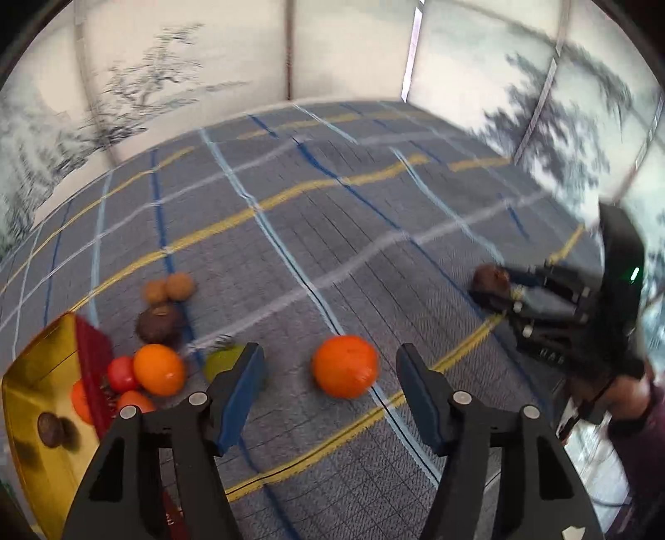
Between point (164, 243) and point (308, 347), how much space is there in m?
0.187

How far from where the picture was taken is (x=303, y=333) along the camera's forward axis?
0.186 meters

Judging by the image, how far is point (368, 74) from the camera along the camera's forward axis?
0.623 meters

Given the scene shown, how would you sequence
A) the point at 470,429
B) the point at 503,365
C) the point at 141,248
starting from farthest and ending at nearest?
the point at 141,248 → the point at 503,365 → the point at 470,429

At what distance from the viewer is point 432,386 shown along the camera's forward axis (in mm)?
74

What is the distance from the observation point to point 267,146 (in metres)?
0.332

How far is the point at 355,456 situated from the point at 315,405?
4.5cm

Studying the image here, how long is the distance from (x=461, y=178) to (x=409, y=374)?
0.328 m

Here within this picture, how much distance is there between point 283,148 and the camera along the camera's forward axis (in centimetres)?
32.0

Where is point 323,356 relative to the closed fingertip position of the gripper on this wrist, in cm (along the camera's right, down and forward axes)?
(-0.4, 1.2, 2.4)

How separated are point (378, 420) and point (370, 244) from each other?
0.502 feet

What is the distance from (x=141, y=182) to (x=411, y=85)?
950 millimetres

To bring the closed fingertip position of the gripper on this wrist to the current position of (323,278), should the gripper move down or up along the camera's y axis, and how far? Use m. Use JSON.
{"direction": "up", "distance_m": 0.038}

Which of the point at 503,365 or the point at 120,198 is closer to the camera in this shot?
the point at 503,365

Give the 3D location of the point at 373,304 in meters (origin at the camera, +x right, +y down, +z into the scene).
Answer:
(0.034, 0.018, 0.202)

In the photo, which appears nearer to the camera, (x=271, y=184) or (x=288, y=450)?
(x=288, y=450)

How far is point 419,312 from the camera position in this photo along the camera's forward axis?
0.643 ft

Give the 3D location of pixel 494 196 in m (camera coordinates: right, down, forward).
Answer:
(0.236, -0.123, 0.300)

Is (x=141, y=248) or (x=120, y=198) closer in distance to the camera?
(x=141, y=248)

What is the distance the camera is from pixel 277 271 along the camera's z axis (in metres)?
0.216

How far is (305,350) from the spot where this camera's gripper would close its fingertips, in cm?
5.3

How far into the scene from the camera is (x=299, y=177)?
293 millimetres

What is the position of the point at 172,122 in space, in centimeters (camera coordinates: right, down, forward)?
(-38.2, -38.4, 44.0)

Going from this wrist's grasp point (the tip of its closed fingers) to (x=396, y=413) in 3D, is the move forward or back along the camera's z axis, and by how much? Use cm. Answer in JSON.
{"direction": "forward", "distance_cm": 2.6}

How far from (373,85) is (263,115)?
1.611 feet

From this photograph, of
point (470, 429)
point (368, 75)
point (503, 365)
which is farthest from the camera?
point (368, 75)

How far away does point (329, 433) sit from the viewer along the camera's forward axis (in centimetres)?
14.7
